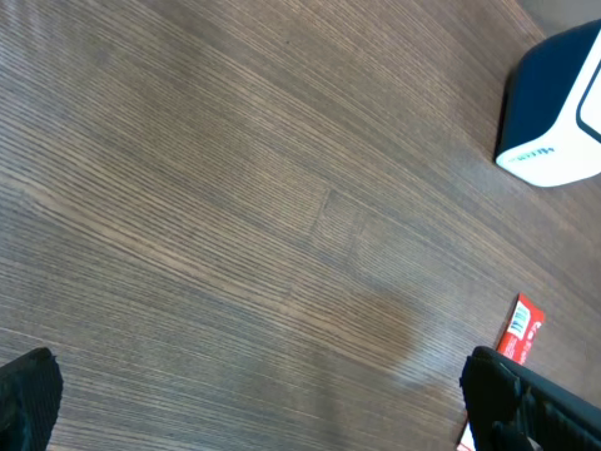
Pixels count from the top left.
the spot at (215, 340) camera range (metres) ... 0.24
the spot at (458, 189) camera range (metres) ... 0.36
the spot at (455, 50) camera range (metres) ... 0.37
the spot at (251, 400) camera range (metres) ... 0.25
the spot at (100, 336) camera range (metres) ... 0.21
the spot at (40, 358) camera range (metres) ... 0.08
